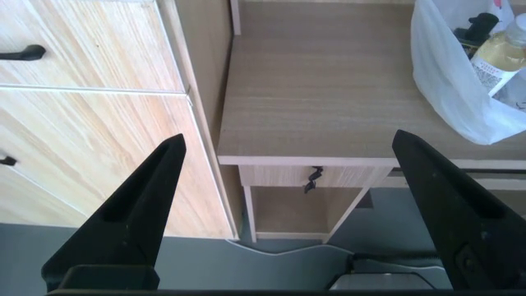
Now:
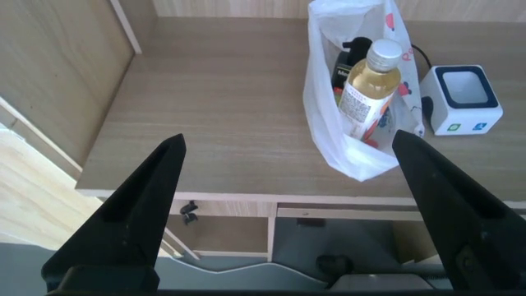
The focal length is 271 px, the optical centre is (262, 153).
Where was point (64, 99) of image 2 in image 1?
[207, 71]
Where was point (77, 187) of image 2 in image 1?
[217, 154]
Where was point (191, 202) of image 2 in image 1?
[320, 168]
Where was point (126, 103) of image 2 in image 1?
[240, 79]
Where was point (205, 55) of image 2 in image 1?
[300, 36]
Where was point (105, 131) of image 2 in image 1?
[229, 105]
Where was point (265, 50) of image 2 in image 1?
[356, 32]
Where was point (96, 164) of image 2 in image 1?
[230, 134]
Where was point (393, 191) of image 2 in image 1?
[513, 155]
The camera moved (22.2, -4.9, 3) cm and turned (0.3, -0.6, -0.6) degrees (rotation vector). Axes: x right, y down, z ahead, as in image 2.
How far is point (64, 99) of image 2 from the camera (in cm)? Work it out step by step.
Match in image 1: (207, 71)
Lens distortion: small
With the camera's turn undone = (207, 71) rotated by (-0.3, 0.6, 0.6) degrees = (211, 72)
Shift in x = 211 - 64 = 147 px
Pixels from centre = 211 - 262 = -51 px
Depth = (focal length * move right - pixels from centre * move ahead) / shift = (271 * 22.2 - (-51) * 3) / 147 = (6016.2 - (-153)) / 147 = 6169.2 / 147 = 42.0 cm
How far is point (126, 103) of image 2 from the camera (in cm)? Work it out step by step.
Match in image 1: (240, 79)
Lens distortion: small
With the camera's turn undone = (240, 79) rotated by (-0.3, 0.6, 0.6) degrees = (244, 80)
Shift in x = 244 - 126 = 118 px
Pixels from centre = 244 - 262 = -18 px
Depth = (focal length * move right - pixels from centre * move ahead) / shift = (271 * 22.2 - (-18) * 3) / 118 = (6016.2 - (-54)) / 118 = 6070.2 / 118 = 51.4 cm
